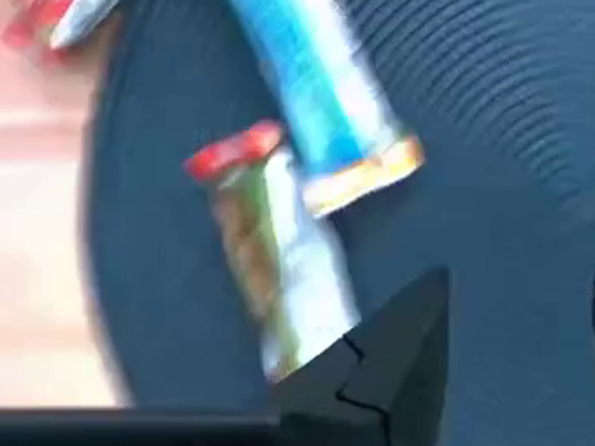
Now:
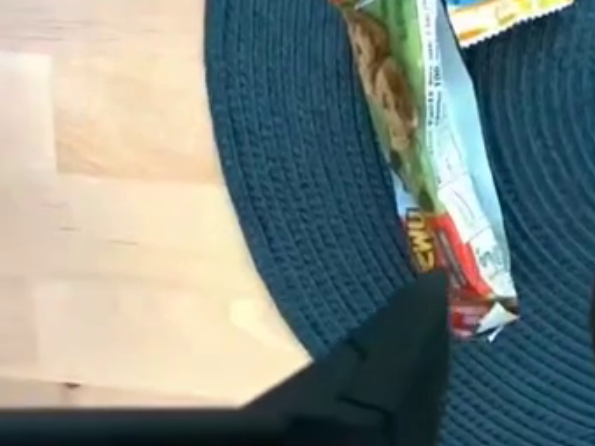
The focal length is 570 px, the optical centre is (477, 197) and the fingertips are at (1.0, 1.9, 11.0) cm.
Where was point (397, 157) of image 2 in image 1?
[261, 316]
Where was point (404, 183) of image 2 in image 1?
[269, 336]
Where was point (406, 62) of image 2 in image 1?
[269, 233]
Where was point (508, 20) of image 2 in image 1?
[356, 192]
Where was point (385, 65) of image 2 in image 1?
[250, 237]
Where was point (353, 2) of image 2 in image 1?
[218, 183]
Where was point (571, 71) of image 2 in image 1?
[420, 228]
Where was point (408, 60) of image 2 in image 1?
[271, 232]
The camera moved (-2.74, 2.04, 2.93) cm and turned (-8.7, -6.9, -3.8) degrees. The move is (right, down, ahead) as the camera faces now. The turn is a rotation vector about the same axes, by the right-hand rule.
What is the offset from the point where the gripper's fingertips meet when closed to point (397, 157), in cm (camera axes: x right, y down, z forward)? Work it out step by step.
In image 1: (261, 316)
Lens distortion: small
With the camera's turn undone = (261, 316) rotated by (8.7, 6.9, 3.8) degrees = (335, 214)
Disparity in x = 335 - 397 = -62 px
Pixels from centre = 335 - 477 = -142 px
Depth = (focal length * move right - pixels from centre * move ahead) / disparity = (570 * (-2.74) - (-142) * 2.93) / (-62) = (-1561.8 - (-416.06)) / (-62) = -1145.74 / (-62) = 18.5 cm
Right of the camera = (x - centre x) * depth / focal length = (397 - 477) * 18.5 / 570 = -2.6 cm
Down from the camera = (y - centre y) * depth / focal length = (157 - 197) * 18.5 / 570 = -1.3 cm
From the fingertips = (right, down, depth) - fingertips = (-2.6, -1.3, 18.5) - (1.0, 1.9, 11.0) = (-3.6, -3.2, 7.5) cm
Would the fingertips close on that exact spot? no
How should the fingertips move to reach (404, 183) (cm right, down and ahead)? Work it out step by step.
In image 1: (269, 336)
Lens distortion: small
With the camera's turn undone = (269, 336) rotated by (8.7, 6.9, 3.8) degrees = (342, 233)
Disparity in x = 342 - 404 = -62 px
Pixels from centre = 342 - 477 = -135 px
Depth = (focal length * move right - pixels from centre * move ahead) / disparity = (570 * (-2.74) - (-135) * 2.93) / (-62) = (-1561.8 - (-395.55)) / (-62) = -1166.25 / (-62) = 18.8 cm
Right of the camera = (x - centre x) * depth / focal length = (404 - 477) * 18.8 / 570 = -2.4 cm
Down from the camera = (y - centre y) * depth / focal length = (183 - 197) * 18.8 / 570 = -0.5 cm
From the fingertips = (right, down, depth) - fingertips = (-2.4, -0.5, 18.8) - (1.0, 1.9, 11.0) = (-3.4, -2.4, 7.8) cm
Would the fingertips close on that exact spot? no
